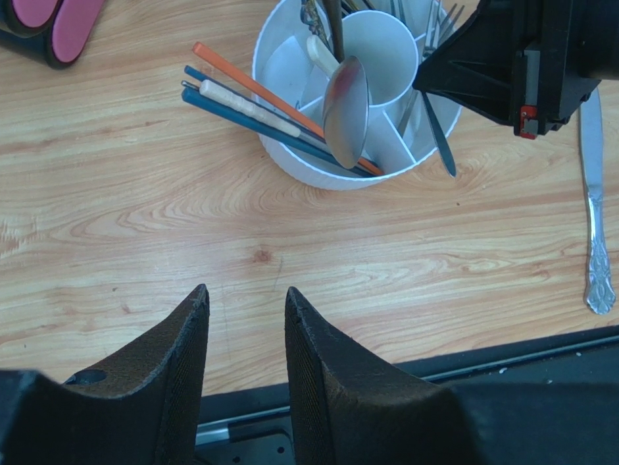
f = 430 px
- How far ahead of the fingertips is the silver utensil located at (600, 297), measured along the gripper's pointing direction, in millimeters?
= 133
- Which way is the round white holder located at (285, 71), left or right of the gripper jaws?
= right
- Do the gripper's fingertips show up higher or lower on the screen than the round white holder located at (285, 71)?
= Lower.
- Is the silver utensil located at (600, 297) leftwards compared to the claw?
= No.
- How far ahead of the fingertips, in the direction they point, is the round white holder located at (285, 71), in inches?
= 9.3
